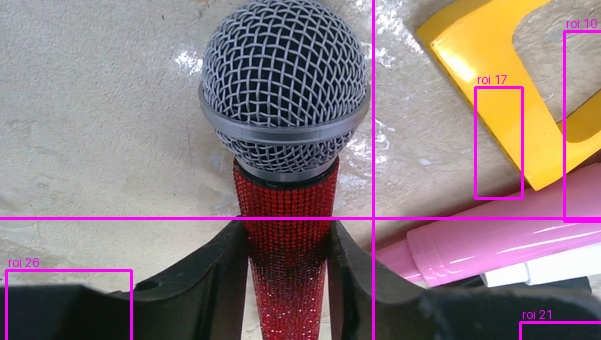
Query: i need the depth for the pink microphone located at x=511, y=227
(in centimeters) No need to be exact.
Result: 14 cm.
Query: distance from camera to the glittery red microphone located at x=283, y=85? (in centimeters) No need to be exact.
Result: Around 7 cm.
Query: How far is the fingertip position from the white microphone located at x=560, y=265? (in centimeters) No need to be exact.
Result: That's about 14 cm.
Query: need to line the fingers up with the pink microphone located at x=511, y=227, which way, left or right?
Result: Pretty sure it's right.
